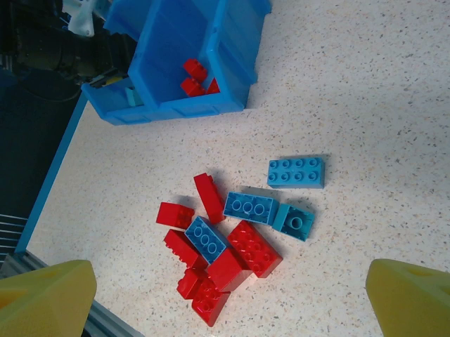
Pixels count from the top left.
the tray at (176,111) distance from fingertips: 375 mm.
distance from fingertips to the legos at (253,247): 229 mm.
